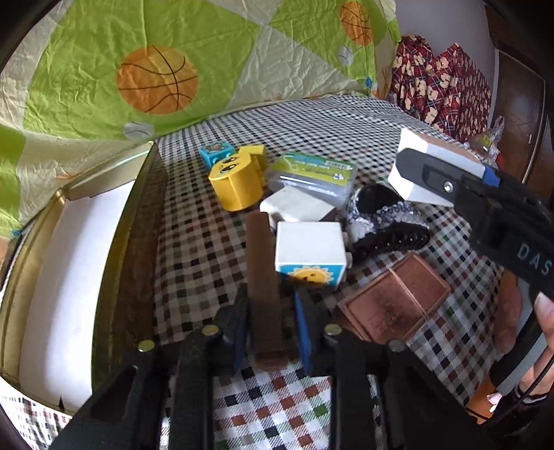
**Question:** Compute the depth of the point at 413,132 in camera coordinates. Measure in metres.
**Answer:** The depth is 0.095 metres.

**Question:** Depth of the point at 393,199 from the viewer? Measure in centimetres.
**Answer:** 13.6 centimetres.

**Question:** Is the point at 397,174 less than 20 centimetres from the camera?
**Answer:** yes

